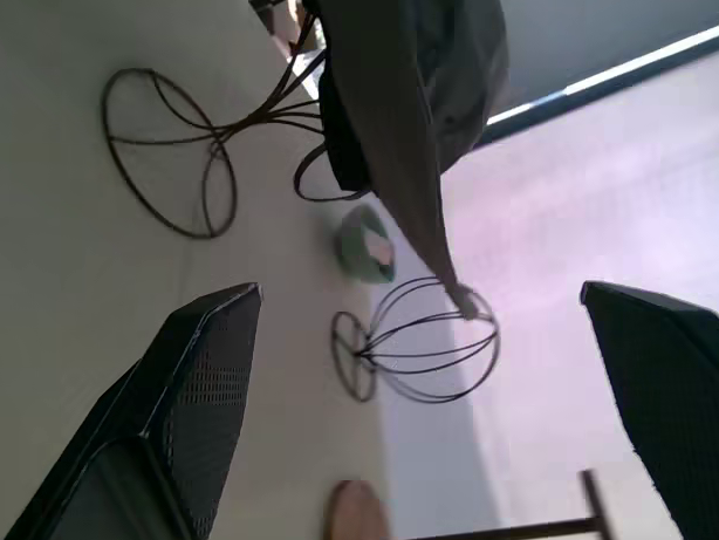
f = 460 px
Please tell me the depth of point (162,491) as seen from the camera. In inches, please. Roughly 2.4 in from the viewpoint.
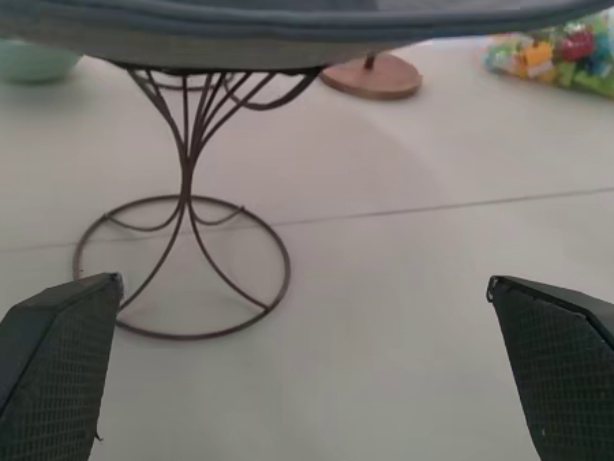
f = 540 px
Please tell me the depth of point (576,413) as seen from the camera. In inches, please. Roughly 3.1 in from the viewpoint.
